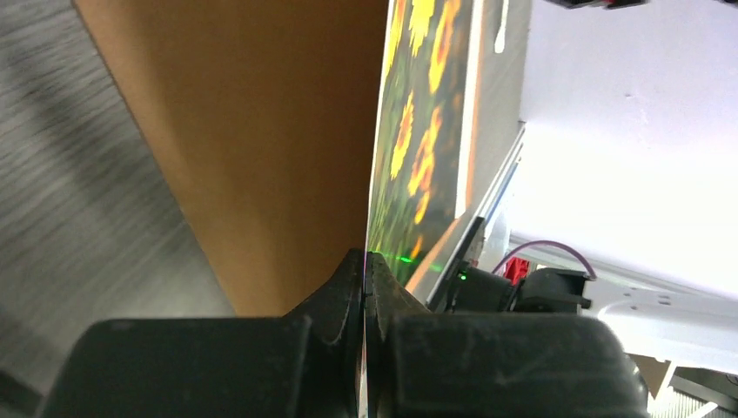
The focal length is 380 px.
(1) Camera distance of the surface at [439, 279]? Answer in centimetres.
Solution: 42.7
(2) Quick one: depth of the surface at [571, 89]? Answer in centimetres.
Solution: 53.0
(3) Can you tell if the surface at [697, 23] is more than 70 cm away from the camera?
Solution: No.
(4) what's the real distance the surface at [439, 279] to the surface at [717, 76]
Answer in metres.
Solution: 0.407
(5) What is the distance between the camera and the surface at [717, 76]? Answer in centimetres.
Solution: 43.9
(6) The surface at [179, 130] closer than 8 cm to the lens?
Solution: No.
